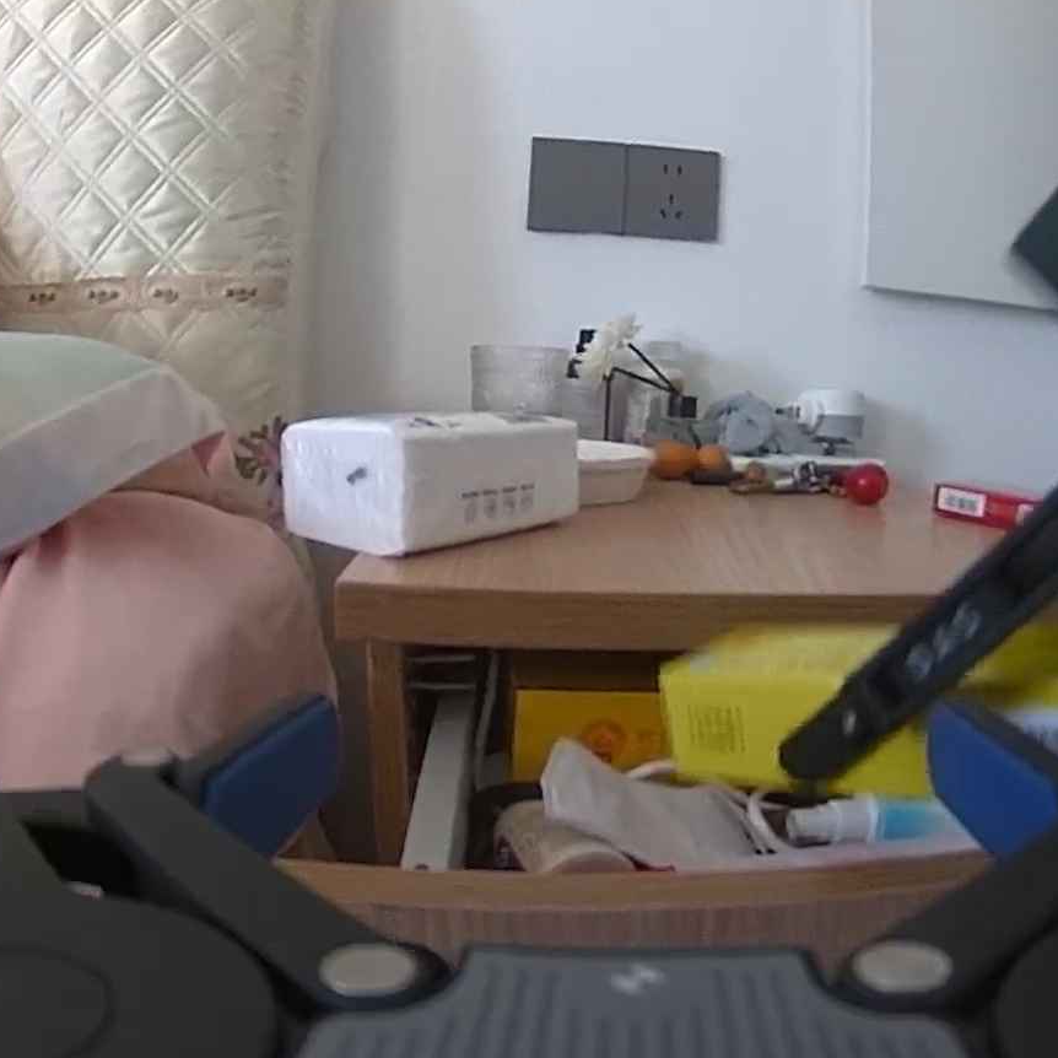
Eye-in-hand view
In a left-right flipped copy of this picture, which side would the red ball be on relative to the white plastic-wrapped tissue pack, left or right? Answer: left
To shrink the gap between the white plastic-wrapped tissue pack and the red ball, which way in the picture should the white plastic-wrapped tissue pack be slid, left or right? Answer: right
